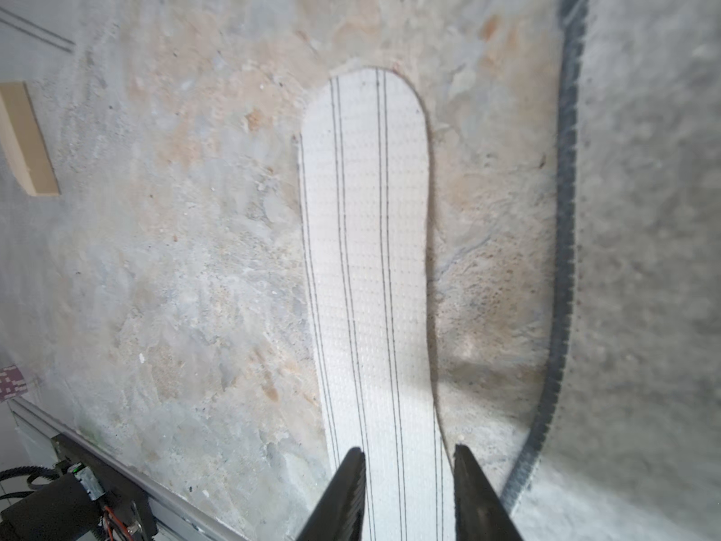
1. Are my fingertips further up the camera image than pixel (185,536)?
yes
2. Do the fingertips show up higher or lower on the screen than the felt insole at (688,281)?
lower
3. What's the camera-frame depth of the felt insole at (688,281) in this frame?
3.0 inches
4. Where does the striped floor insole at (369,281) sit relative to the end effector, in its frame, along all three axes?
0.6 inches left, 1.4 inches up, 1.7 inches forward
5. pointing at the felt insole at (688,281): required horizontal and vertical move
2.8 inches right, 2.2 inches up
